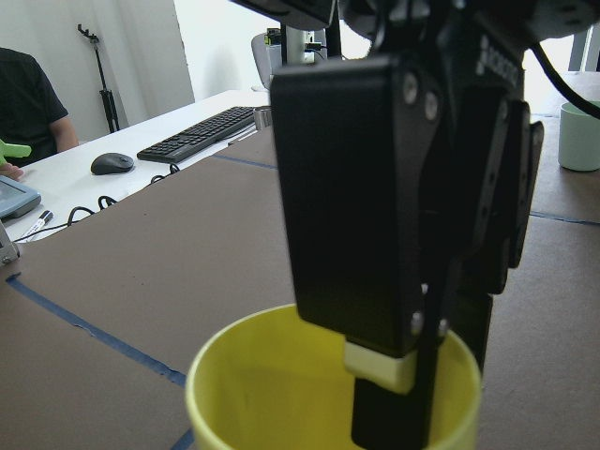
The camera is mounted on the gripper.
**Could you estimate how far pixel (382, 174) is from the camera? Give it in m. A rough figure will do.**
0.09 m

**Find the depth of pixel (108, 194). Give it in m. A rough figure will do.**
0.96 m

**What's the distance to pixel (26, 310) from the camera position? Give it in m. A rough figure will do.**
0.47 m

**Who is nearer to the camera, pixel (304, 255) or pixel (266, 273)?**
pixel (304, 255)

**Tell me which of pixel (184, 113) and pixel (23, 179) sits nearer to the lens.**
pixel (23, 179)

